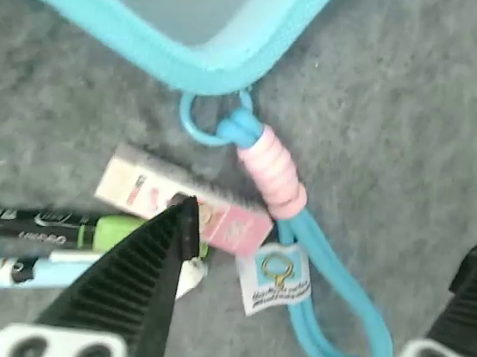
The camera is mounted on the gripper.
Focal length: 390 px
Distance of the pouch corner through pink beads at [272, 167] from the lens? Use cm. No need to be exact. 14 centimeters
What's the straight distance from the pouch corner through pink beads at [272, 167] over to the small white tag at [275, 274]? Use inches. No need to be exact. 2 inches
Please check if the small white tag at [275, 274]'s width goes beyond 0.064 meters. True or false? false
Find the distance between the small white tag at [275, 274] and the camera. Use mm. 167 millimeters
